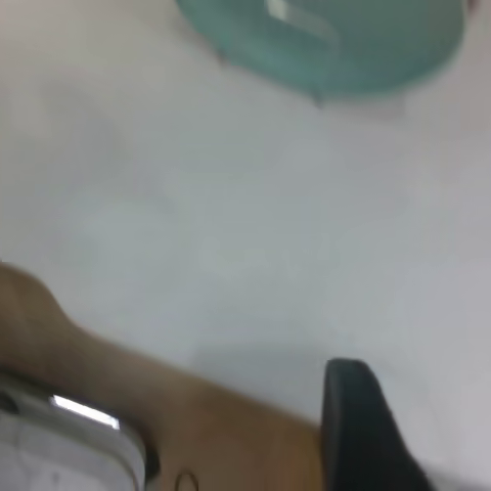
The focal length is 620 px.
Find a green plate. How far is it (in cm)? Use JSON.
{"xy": [326, 48], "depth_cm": 48.6}
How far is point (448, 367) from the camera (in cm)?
46.1
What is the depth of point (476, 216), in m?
0.479
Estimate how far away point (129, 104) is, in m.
0.485
